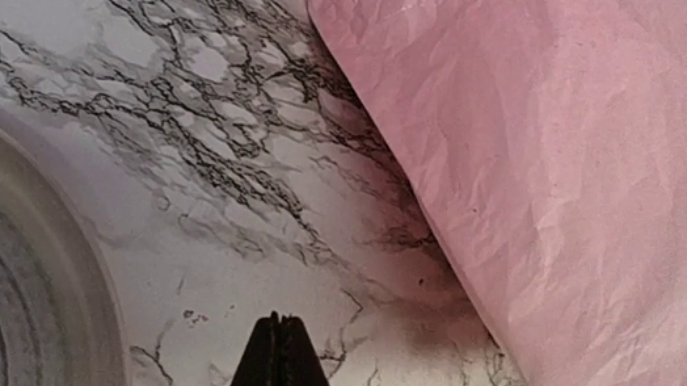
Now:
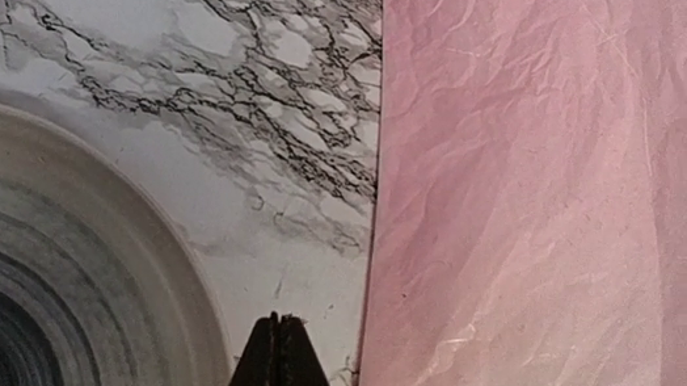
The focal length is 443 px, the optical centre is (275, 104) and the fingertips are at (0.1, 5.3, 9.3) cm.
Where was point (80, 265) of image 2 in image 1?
out of view
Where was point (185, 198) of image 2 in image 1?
[95, 194]
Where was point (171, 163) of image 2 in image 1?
[85, 161]
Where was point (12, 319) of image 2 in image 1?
out of view
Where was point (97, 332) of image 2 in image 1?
[5, 310]
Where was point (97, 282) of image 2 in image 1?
[9, 264]
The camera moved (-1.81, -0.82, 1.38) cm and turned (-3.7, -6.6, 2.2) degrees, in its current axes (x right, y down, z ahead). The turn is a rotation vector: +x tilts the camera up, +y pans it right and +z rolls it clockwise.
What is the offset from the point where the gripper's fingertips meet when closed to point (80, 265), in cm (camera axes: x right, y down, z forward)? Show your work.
In image 1: out of view, so can't triangulate
Estimated depth ≈ 13.3 cm
Right of the camera ≈ -6.6 cm
Down from the camera ≈ 5.4 cm
Offset = (right, down, depth) - fingertips = (-6.6, 5.4, 13.3) - (0.1, 5.3, 9.3) = (-6.7, 0.1, 4.0) cm
Between the fingers? no
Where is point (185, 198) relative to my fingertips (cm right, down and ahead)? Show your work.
In image 1: (95, 194)
Lens distortion: too large to triangulate
Estimated depth ≈ 16.9 cm
Right of the camera = (x - centre x) · depth / focal length = (185 - 275) · 16.9 / 443 = -3.4 cm
Down from the camera = (y - centre y) · depth / focal length = (198 - 104) · 16.9 / 443 = 3.6 cm
Offset = (right, down, depth) - fingertips = (-3.4, 3.6, 16.9) - (0.1, 5.3, 9.3) = (-3.5, -1.7, 7.6) cm
Between the fingers? no
